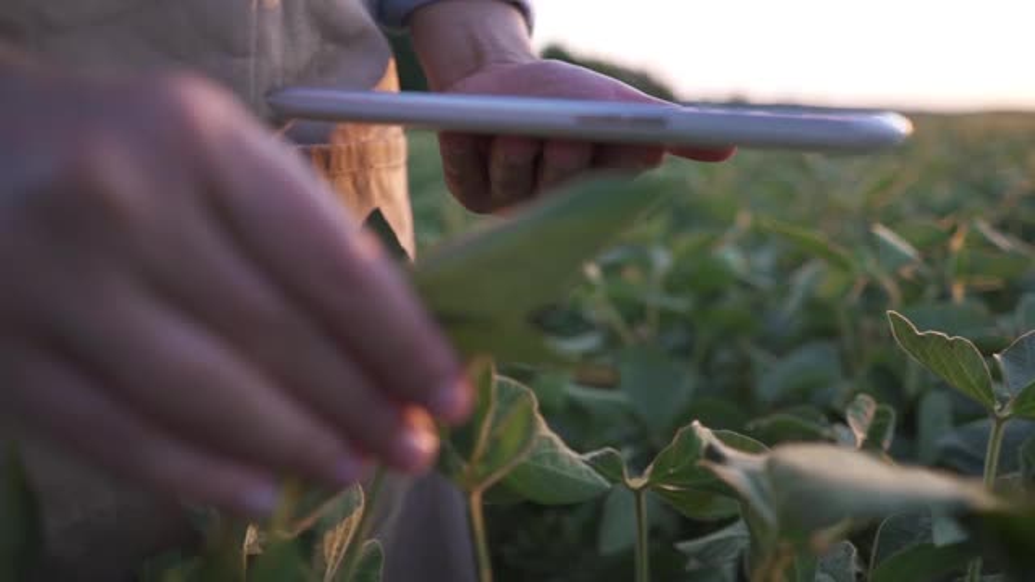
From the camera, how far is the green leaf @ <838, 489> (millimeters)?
450 millimetres
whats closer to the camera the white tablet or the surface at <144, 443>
The surface at <144, 443>
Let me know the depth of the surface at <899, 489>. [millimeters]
446 millimetres
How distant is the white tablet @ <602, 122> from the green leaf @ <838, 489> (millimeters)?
184 millimetres
